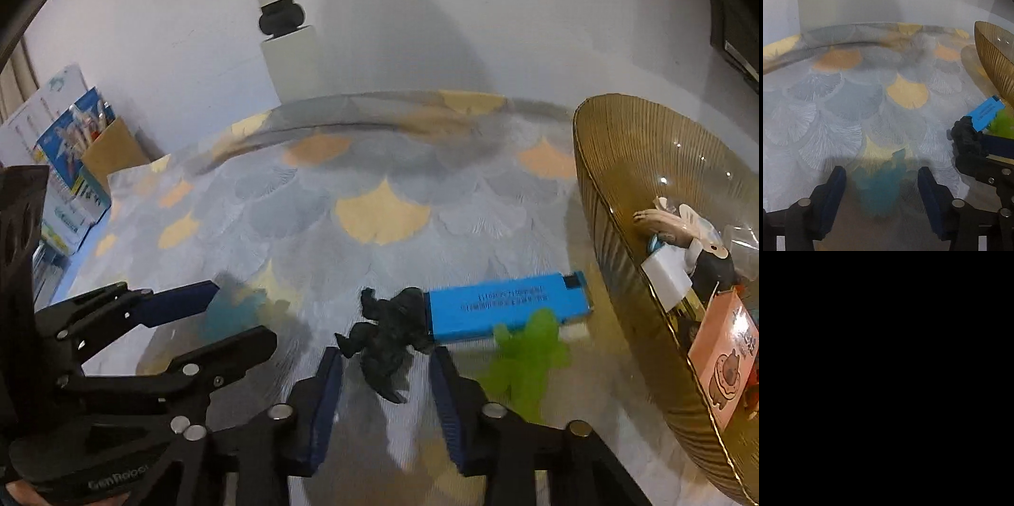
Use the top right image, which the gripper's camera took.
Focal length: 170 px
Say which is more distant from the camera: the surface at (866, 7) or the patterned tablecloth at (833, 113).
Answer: The surface at (866, 7).
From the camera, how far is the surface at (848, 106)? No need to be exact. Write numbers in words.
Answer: Fifteen centimetres.
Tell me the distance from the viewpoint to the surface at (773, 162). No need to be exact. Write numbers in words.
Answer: Eleven centimetres.
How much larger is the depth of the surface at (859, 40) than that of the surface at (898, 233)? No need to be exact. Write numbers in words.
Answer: Nine centimetres.
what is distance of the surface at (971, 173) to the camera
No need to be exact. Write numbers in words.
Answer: Twelve centimetres.
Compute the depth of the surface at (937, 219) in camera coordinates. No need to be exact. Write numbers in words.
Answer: Seven centimetres.
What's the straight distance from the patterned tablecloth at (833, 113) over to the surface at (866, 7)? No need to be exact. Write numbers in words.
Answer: Twenty-one centimetres.
